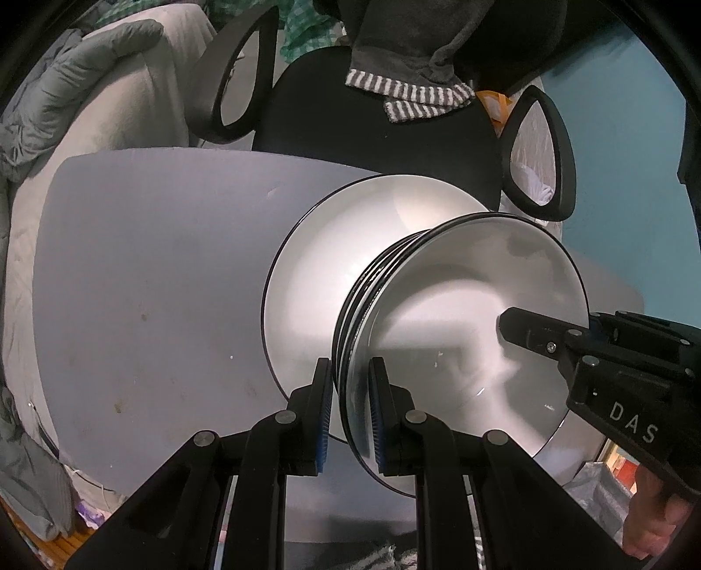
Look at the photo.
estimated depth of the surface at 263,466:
5.4 centimetres
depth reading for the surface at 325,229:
14.6 centimetres
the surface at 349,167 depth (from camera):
18.4 centimetres
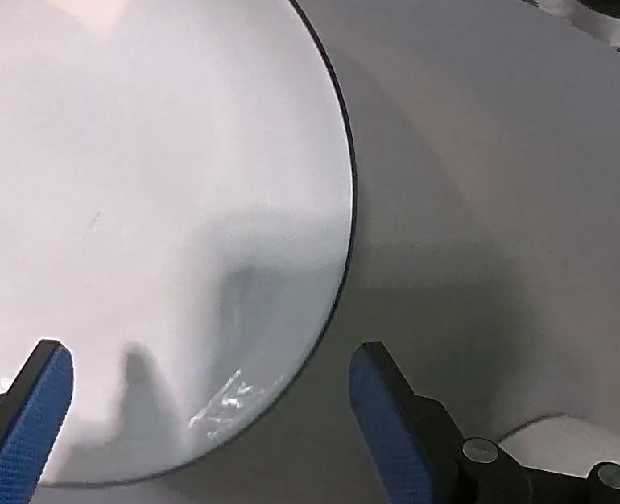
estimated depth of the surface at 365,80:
13.3 centimetres
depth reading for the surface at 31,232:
12.2 centimetres
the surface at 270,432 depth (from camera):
16.0 centimetres
